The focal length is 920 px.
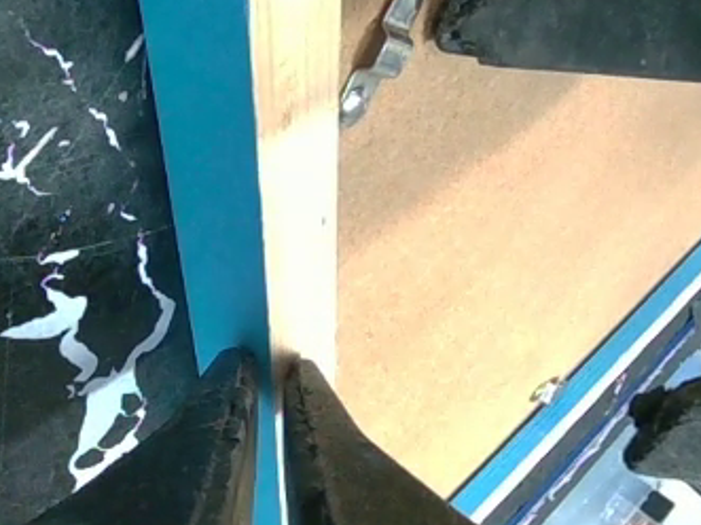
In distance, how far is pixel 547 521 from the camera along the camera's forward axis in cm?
55.0

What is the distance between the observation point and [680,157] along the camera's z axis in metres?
0.290

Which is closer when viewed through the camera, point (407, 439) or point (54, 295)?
point (54, 295)

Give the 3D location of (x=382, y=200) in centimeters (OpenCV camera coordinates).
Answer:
(0.5, -1.1, 16.3)

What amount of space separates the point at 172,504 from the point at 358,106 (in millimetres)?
75

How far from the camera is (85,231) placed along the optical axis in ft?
0.404

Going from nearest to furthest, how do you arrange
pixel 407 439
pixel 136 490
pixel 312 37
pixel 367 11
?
pixel 136 490 → pixel 312 37 → pixel 367 11 → pixel 407 439

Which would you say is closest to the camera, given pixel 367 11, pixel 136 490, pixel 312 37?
pixel 136 490

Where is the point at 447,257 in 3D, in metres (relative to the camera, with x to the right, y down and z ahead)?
(0.020, -0.001, 0.199)

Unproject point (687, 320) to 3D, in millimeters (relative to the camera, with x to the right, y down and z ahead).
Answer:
(183, 32, 516)

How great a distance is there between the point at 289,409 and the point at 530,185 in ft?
0.330

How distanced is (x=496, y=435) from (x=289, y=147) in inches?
8.43

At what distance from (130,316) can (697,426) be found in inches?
3.32

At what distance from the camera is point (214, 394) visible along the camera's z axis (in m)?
0.119

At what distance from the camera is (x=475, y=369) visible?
0.257 metres

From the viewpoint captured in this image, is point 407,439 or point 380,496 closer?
point 380,496

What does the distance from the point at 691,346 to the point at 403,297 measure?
0.432m

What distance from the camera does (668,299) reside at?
0.377 m

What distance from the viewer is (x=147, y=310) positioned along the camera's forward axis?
0.144 meters

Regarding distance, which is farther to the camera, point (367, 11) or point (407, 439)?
point (407, 439)

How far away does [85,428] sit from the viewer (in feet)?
0.485

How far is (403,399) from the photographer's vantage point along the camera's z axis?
0.226 metres

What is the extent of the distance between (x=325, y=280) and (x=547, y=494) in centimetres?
38.9
